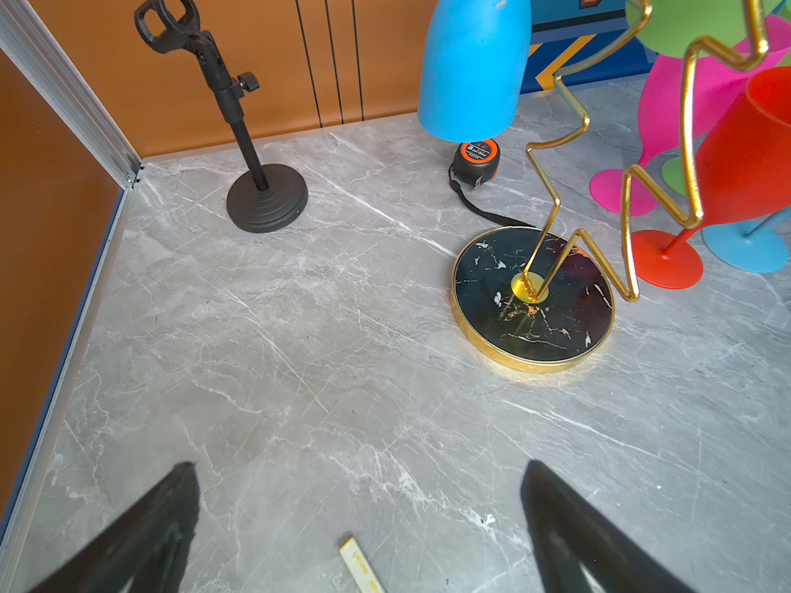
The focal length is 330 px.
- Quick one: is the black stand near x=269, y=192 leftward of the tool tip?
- Yes.
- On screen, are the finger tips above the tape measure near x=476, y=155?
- No.
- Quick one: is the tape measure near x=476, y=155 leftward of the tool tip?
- No.
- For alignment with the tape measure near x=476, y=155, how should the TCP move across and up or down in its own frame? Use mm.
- Right 144 mm, then up 42 mm.
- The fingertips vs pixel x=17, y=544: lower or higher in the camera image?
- Higher.
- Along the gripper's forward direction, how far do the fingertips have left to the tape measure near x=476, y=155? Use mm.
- 387 mm.
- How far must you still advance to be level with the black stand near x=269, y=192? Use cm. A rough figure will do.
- 39 cm.
